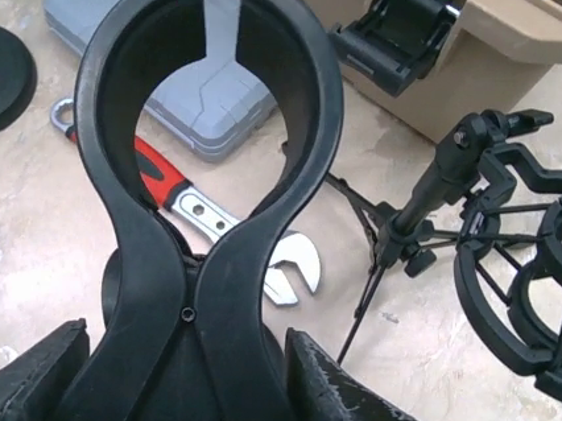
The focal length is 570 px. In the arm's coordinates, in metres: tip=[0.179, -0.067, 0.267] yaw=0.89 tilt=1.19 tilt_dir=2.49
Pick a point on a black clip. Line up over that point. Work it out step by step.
Black clip: pixel (180, 380)
Where the gripper would land: (188, 336)
Offset right in the image ~ 0.003 m
Offset up in the image ~ -0.016 m
Image right, in the arm's axes = (cos(yaw), sin(yaw)) = (cos(0.89), sin(0.89)) = (0.629, 0.777)
Image up, in the arm's axes = (-sin(yaw), cos(yaw)) = (-0.777, 0.629)
Move = offset right * image right + offset up * image up = 0.003 * (0.629, 0.777) + (-0.016) * (-0.777, 0.629) = (0.014, -0.008) m
New position = tip + move = (0.179, -0.067) + (0.014, -0.008) = (0.193, -0.075) m
Length of the move = sqrt(0.014**2 + (-0.008)**2) = 0.016 m
Lined up before the move (within 0.02 m)? 0.016 < 0.02, so yes
